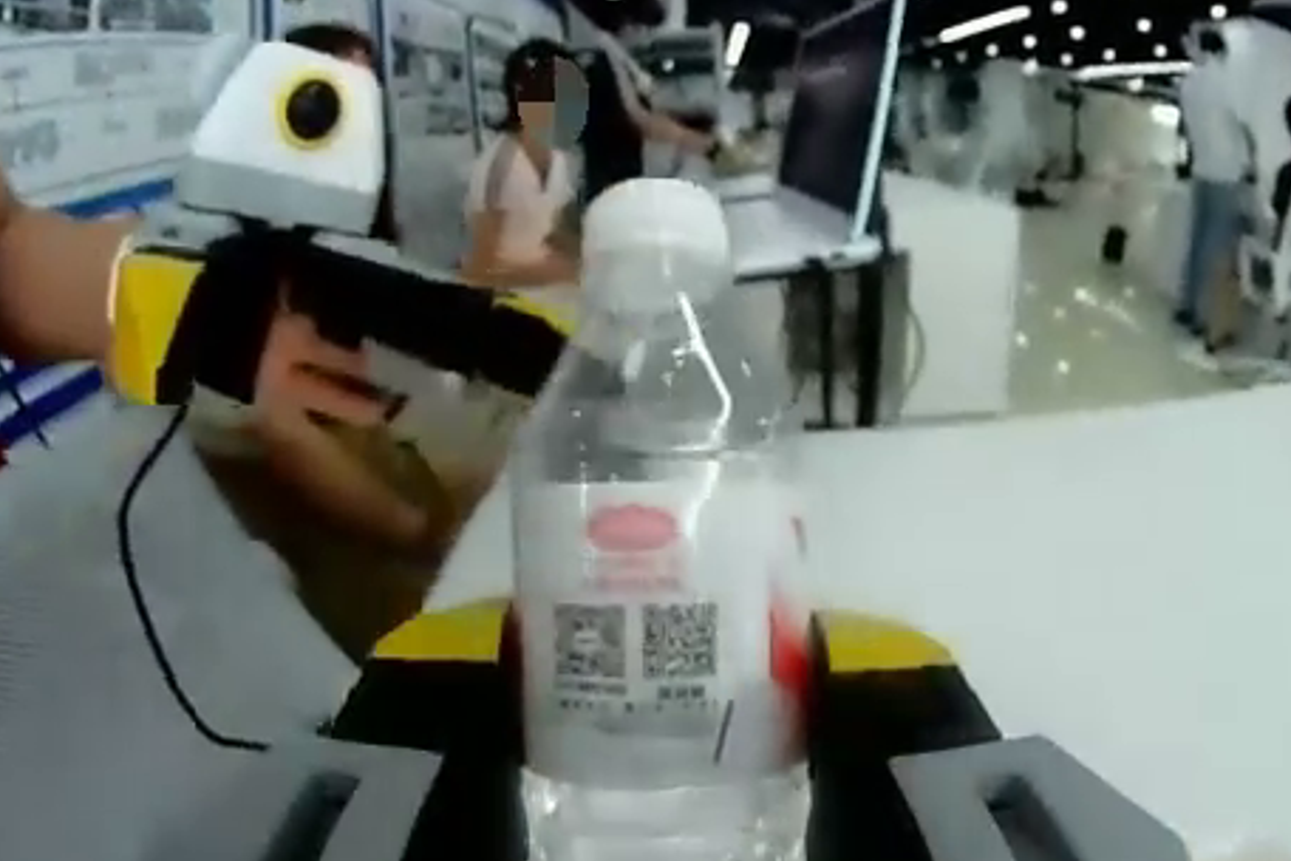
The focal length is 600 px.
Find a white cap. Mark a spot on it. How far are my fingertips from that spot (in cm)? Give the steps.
Where the fingertips would meet: at (711, 593), depth ≈ 12.8 cm
White cap: at (658, 233), depth ≈ 12.0 cm
Ahead = object depth - fingertip depth = 12.0 - 12.8 = -0.8 cm
Right of the fingertips ≈ -1.2 cm
Down from the fingertips ≈ -7.8 cm
Distance = √(ahead² + right² + down²) = √((-0.8)² + (-1.2)² + (-7.8)²) = 7.9 cm
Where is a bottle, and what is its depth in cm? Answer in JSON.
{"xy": [658, 528], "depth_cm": 8.6}
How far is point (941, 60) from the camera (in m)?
4.22
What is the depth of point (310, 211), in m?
0.18
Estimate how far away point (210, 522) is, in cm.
22.4
